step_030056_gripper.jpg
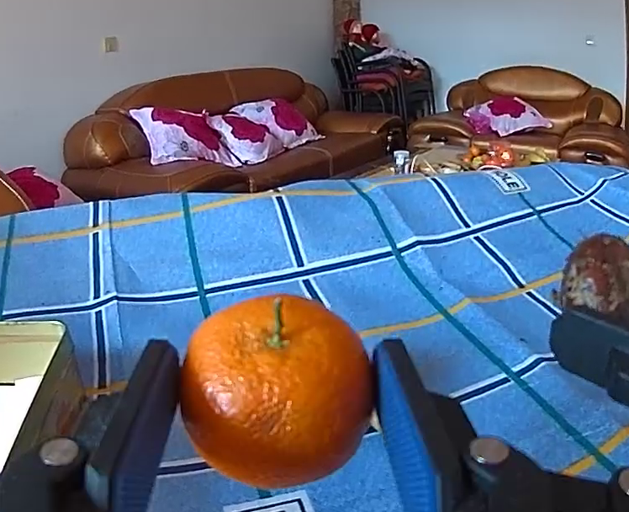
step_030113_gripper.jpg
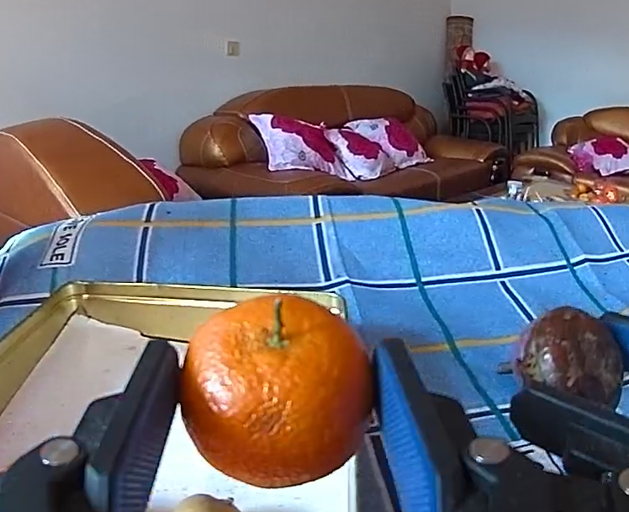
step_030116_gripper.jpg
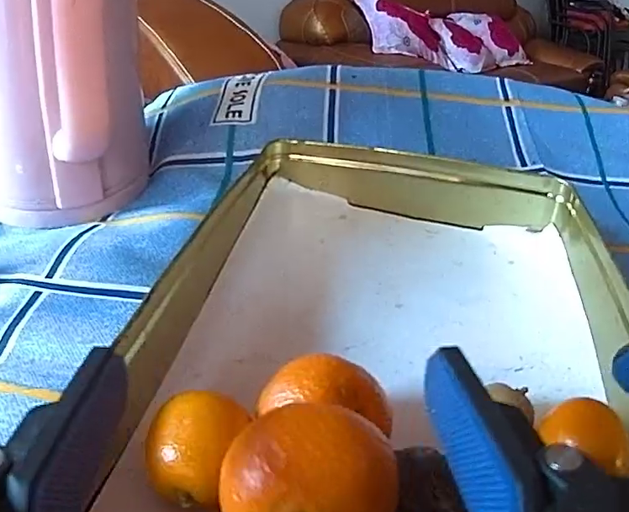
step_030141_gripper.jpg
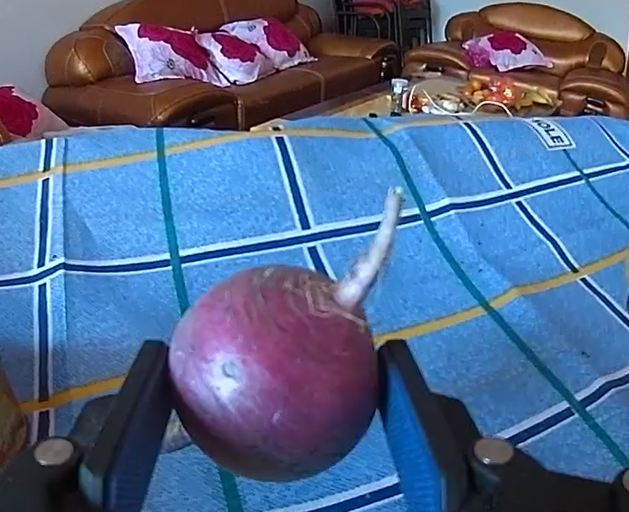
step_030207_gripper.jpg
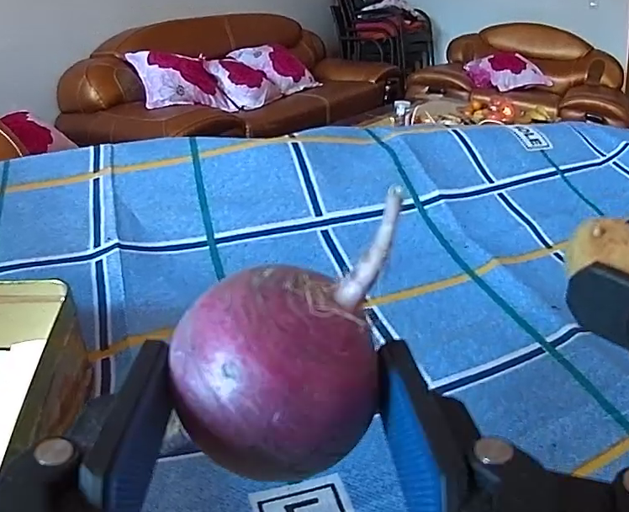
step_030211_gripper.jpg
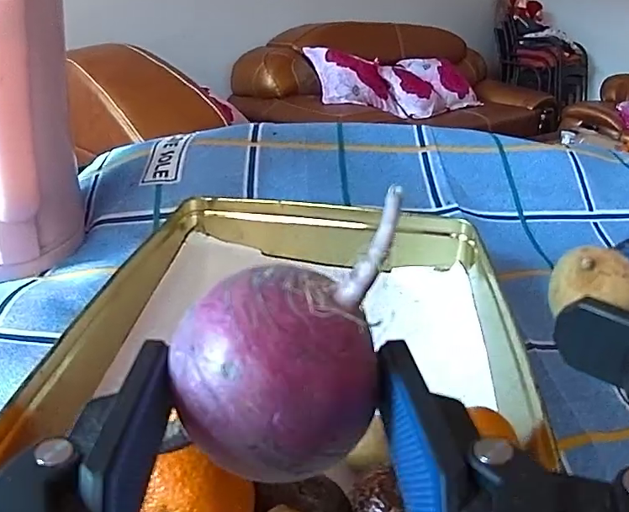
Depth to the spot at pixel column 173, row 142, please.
45 centimetres
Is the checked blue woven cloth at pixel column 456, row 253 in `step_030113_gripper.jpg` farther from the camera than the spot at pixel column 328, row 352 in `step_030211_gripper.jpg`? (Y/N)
Y
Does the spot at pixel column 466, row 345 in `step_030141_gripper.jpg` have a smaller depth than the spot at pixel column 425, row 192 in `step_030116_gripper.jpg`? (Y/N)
Y
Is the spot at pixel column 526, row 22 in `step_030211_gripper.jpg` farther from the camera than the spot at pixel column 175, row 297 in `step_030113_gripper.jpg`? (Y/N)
Y
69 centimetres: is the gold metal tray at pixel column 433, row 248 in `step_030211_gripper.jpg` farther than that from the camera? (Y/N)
N
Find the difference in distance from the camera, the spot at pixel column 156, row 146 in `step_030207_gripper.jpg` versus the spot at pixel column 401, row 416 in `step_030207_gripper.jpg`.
28 centimetres
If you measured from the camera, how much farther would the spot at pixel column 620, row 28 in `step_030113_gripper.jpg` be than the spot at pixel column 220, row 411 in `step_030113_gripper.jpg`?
322 centimetres
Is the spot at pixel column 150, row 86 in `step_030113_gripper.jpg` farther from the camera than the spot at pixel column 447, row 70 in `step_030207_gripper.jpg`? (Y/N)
N
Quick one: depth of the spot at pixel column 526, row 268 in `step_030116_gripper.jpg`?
29 centimetres
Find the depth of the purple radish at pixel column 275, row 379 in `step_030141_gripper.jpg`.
9 centimetres
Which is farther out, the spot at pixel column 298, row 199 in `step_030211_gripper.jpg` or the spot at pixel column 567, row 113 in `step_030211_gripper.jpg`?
the spot at pixel column 567, row 113 in `step_030211_gripper.jpg`
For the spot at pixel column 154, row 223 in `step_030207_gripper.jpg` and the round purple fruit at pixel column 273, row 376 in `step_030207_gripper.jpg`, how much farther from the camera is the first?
25 centimetres
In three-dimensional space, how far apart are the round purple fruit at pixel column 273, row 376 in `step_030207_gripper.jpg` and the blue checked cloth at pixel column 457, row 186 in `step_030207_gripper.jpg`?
33 centimetres
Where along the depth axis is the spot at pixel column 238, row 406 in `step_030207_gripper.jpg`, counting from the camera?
9 centimetres
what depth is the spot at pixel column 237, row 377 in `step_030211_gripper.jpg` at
9 centimetres
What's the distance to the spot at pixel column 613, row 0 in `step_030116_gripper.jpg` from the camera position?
331 centimetres
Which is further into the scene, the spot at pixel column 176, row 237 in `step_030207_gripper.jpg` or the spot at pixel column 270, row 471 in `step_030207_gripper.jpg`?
the spot at pixel column 176, row 237 in `step_030207_gripper.jpg`
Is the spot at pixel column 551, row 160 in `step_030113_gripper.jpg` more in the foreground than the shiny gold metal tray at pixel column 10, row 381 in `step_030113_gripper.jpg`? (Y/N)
N
